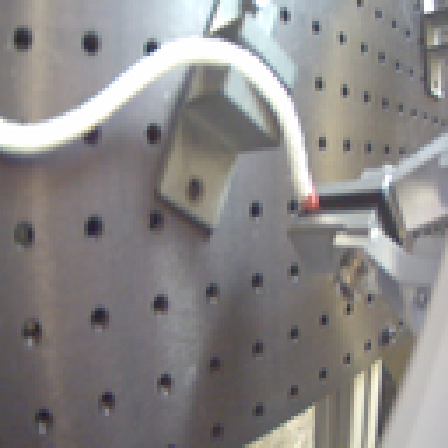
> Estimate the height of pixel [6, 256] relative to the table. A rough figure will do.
0 inches
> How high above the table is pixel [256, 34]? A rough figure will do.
1 inch
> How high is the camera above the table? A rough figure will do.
5 inches
